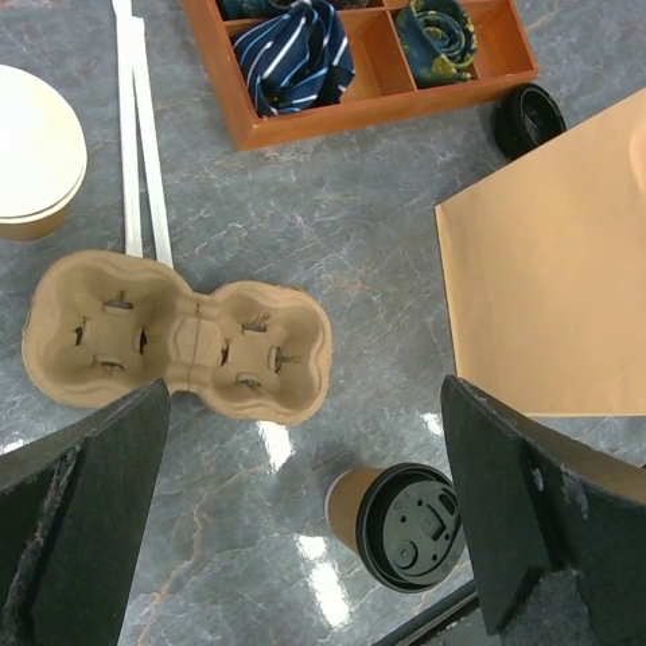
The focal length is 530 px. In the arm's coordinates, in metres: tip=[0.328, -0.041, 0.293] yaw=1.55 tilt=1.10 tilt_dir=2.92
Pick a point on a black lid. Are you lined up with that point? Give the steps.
Black lid: pixel (407, 528)
Where the gripper would land, going straight down: (172, 412)
Gap right in the picture ≈ 0.148 m
Gap up in the picture ≈ -0.081 m
Picture right, in the arm's axes = (cos(yaw), sin(yaw)) = (cos(1.55), sin(1.55)) = (0.021, 1.000)
Picture up, in the arm's axes = (-sin(yaw), cos(yaw)) = (-1.000, 0.021)
Move = gap right × picture right + gap up × picture up = 0.148 × (0.021, 1.000) + (-0.081) × (-1.000, 0.021) = (0.084, 0.146) m
Goal = tip + move = (0.328, -0.041) + (0.084, 0.146) = (0.412, 0.105) m
Distance to move = √(0.084² + 0.146²) = 0.168 m
Lined up (within 0.02 m)? 0.168 ≥ 0.02, so no
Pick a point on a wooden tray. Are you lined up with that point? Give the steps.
Wooden tray: pixel (384, 106)
Where the gripper would land, going straight down: (172, 412)
Gap right in the picture ≈ 0.172 m
Gap up in the picture ≈ 0.275 m
Picture right, in the arm's axes = (cos(yaw), sin(yaw)) = (cos(1.55), sin(1.55)) = (0.021, 1.000)
Picture up, in the arm's axes = (-sin(yaw), cos(yaw)) = (-1.000, 0.021)
Move = gap right × picture right + gap up × picture up = 0.172 × (0.021, 1.000) + 0.275 × (-1.000, 0.021) = (-0.271, 0.178) m
Goal = tip + move = (0.328, -0.041) + (-0.271, 0.178) = (0.057, 0.137) m
Distance to move = √((-0.271)² + 0.178²) = 0.324 m
Lined up (within 0.02 m)? 0.324 ≥ 0.02, so no
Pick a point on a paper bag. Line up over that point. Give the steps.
Paper bag: pixel (587, 256)
Where the gripper would land, going straight down: (172, 412)
Gap right in the picture ≈ 0.268 m
Gap up in the picture ≈ 0.108 m
Picture right, in the arm's axes = (cos(yaw), sin(yaw)) = (cos(1.55), sin(1.55)) = (0.021, 1.000)
Picture up, in the arm's axes = (-sin(yaw), cos(yaw)) = (-1.000, 0.021)
Move = gap right × picture right + gap up × picture up = 0.268 × (0.021, 1.000) + 0.108 × (-1.000, 0.021) = (-0.102, 0.270) m
Goal = tip + move = (0.328, -0.041) + (-0.102, 0.270) = (0.226, 0.229) m
Distance to move = √((-0.102)² + 0.270²) = 0.289 m
Lined up before moving (within 0.02 m)? 0.289 ≥ 0.02, so no
